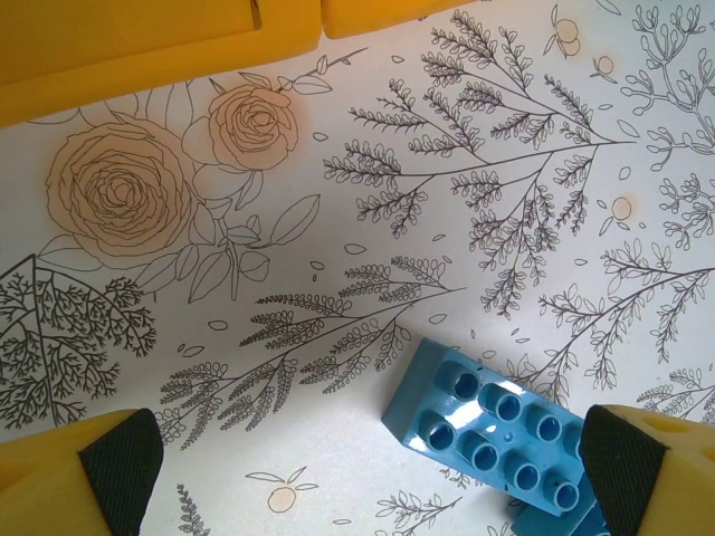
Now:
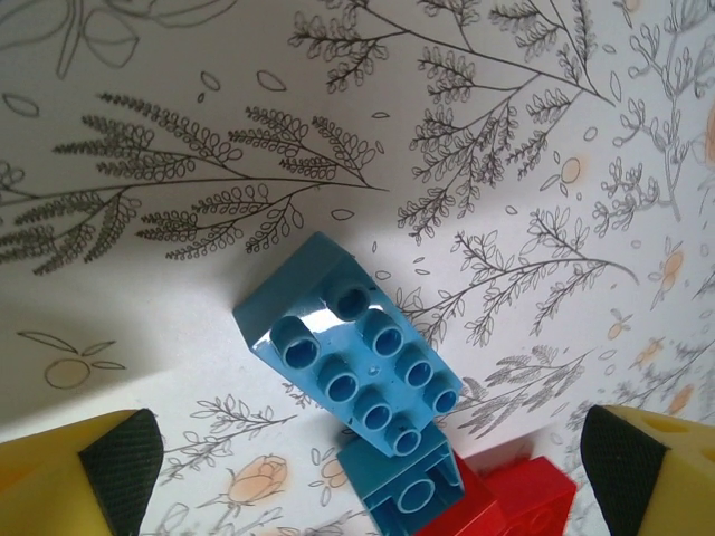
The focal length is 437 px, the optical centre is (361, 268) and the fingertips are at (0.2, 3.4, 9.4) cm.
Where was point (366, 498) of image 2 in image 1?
out of view
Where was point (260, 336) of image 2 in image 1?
[406, 432]
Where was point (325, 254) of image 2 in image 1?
[432, 353]
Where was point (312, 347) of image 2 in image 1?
[448, 430]
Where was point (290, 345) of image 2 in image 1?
[430, 432]
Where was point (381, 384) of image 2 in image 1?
[521, 447]
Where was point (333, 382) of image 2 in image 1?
[476, 454]
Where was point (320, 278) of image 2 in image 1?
[435, 373]
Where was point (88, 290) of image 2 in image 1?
[280, 433]
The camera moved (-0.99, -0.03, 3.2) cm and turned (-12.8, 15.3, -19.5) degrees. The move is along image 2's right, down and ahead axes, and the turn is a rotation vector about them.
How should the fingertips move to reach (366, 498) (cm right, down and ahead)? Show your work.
Same point in image 1: out of view, so can't triangulate
Depth by eye ~ 12.9 cm
Right of the camera = (x - centre x) * depth / focal length = (366 - 361) * 12.9 / 437 = 0.1 cm
Down from the camera = (y - centre y) * depth / focal length = (498 - 268) * 12.9 / 437 = 6.8 cm
From the fingertips = (right, down, depth) - fingertips = (0.1, 6.8, 12.9) - (0.2, 3.4, 9.4) = (-0.1, 3.4, 3.5) cm
Would closing now pinch that exact spot? no
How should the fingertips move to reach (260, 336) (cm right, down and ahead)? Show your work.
Same point in image 1: (406, 432)
Lens distortion: small, but the point shifts too little to triangulate reliably
Depth by eye ~ 9.8 cm
Right of the camera = (x - centre x) * depth / focal length = (260 - 361) * 9.8 / 437 = -2.3 cm
Down from the camera = (y - centre y) * depth / focal length = (336 - 268) * 9.8 / 437 = 1.5 cm
From the fingertips = (right, down, depth) - fingertips = (-2.3, 1.5, 9.8) - (0.2, 3.4, 9.4) = (-2.5, -1.9, 0.4) cm
Would closing now pinch that exact spot? maybe
